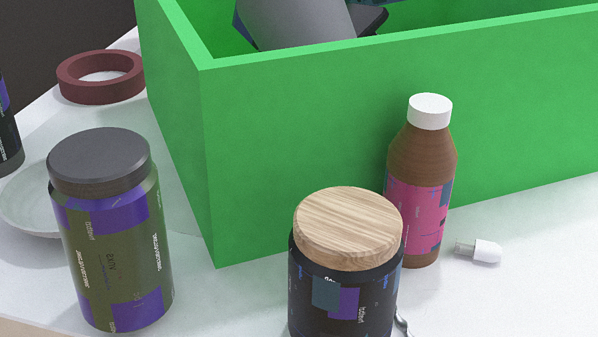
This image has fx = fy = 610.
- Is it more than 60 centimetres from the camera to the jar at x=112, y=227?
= No
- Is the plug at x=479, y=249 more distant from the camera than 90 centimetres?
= No
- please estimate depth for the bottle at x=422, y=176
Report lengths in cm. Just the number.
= 42.9
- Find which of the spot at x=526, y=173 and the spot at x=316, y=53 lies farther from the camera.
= spot at x=526, y=173
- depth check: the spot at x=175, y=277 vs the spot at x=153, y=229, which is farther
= spot at x=175, y=277
